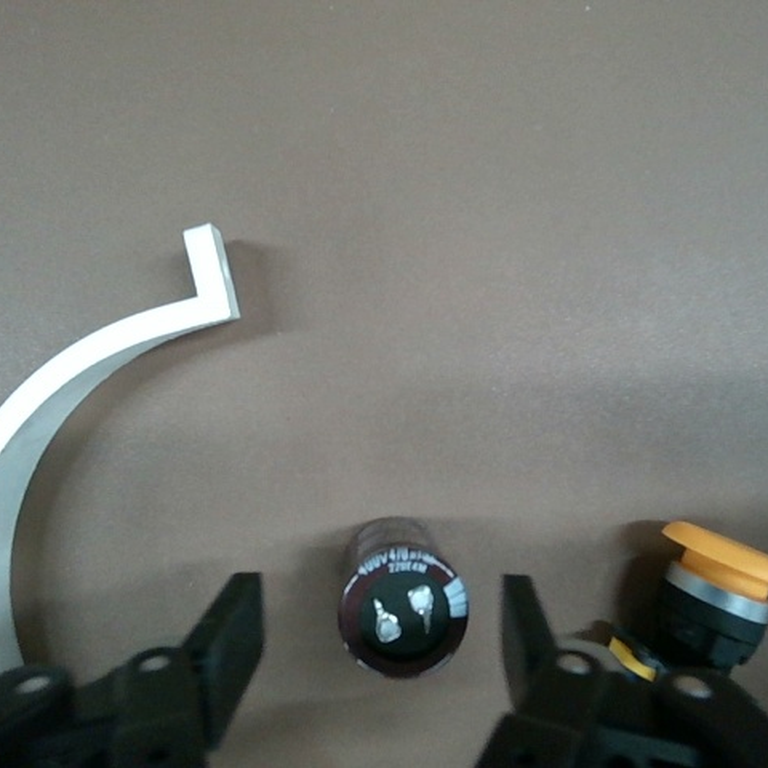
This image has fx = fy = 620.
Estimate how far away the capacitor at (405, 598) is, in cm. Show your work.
True size ~ 2.8 cm
Edges: (344, 589), (468, 608)
Size in pixels = sqrt((468 - 344)**2 + (608 - 589)**2) = 125 px
Distance = focal length * true size / size in pixels = 620 * 2.8 / 125 = 13.9 cm
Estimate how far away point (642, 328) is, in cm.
19.2
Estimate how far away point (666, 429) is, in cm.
19.1
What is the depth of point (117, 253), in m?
0.18
